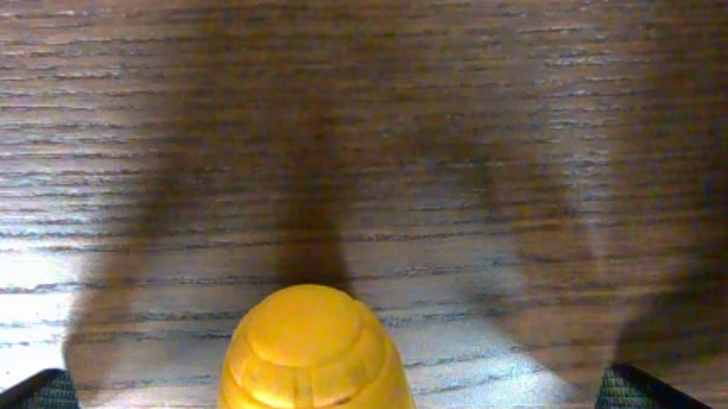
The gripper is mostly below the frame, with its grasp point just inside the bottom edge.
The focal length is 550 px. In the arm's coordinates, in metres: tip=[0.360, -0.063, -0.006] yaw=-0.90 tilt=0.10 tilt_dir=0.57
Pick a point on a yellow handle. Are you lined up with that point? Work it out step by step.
Yellow handle: at (311, 379)
Spot straight below the gripper: (336, 378)
Offset right in the image ~ -0.004 m
Offset up in the image ~ 0.021 m
Image right, in the arm's axes = (cos(yaw), sin(yaw)) = (cos(-0.90), sin(-0.90)) = (0.622, -0.783)
Image up, in the arm's axes = (-sin(yaw), cos(yaw)) = (0.783, 0.622)
Move = offset right * image right + offset up * image up = -0.004 * (0.622, -0.783) + 0.021 * (0.783, 0.622) = (0.014, 0.016) m
Target = tip + move = (0.360, -0.063) + (0.014, 0.016) = (0.374, -0.047) m
Length of the move = sqrt(0.014**2 + 0.016**2) = 0.021 m
Lined up (within 0.02 m)? 0.021 >= 0.02, so no
